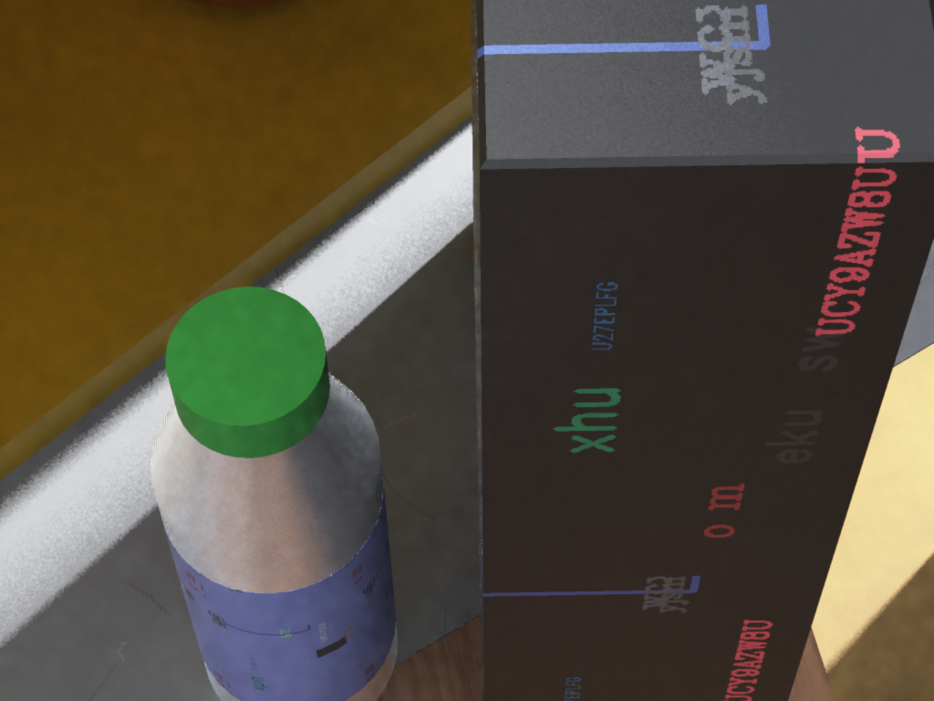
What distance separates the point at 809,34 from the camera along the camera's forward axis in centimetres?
25.8

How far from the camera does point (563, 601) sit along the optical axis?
1.163ft

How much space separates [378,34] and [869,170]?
1.237 ft

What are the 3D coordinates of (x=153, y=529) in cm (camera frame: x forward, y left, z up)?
(55.6, 7.8, -4.5)

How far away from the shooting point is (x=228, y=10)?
0.620 metres

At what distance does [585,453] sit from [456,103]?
12.14 inches

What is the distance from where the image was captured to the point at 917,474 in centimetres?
160.8

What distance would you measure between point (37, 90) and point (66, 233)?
0.156 feet

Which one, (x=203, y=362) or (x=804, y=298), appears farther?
(x=203, y=362)

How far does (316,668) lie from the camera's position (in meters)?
0.494

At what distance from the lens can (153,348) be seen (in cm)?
57.5

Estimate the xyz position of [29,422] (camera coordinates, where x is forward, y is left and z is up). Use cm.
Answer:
(55.6, 10.9, -1.8)

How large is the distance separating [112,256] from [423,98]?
0.095m

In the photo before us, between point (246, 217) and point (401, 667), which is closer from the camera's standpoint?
point (401, 667)

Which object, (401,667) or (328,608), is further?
(401,667)

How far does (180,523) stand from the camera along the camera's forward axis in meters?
0.446

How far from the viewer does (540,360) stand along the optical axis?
28.8cm
